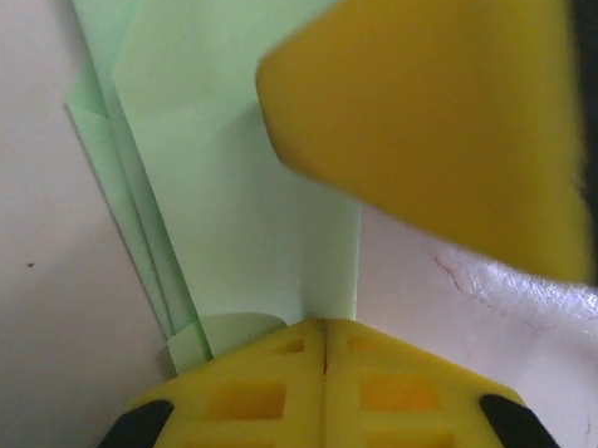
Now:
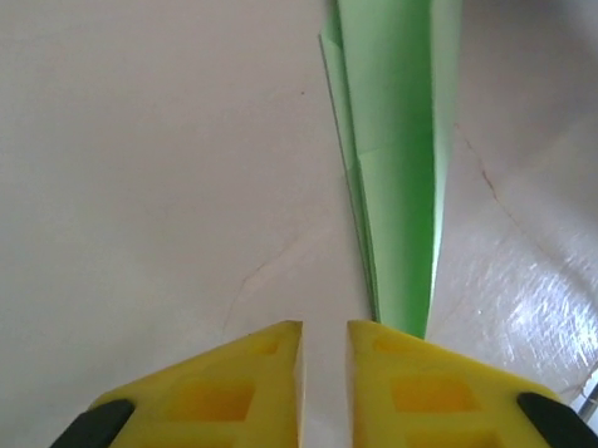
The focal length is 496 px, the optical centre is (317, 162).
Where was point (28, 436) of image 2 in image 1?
out of view
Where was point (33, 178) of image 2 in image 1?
out of view
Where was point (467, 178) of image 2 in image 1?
[411, 278]
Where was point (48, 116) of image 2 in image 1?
out of view
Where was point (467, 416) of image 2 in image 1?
on the gripper
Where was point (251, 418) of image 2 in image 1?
on the gripper
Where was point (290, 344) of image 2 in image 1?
on the gripper
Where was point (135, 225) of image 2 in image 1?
out of view
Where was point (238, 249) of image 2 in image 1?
out of view
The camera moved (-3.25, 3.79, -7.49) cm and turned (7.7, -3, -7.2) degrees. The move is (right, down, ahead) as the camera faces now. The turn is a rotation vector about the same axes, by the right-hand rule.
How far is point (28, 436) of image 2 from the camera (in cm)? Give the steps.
Match in image 1: out of view, so can't triangulate
Depth ≈ 10.3 cm
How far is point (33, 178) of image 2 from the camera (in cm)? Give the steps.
Match in image 1: out of view, so can't triangulate
Depth ≈ 10.4 cm
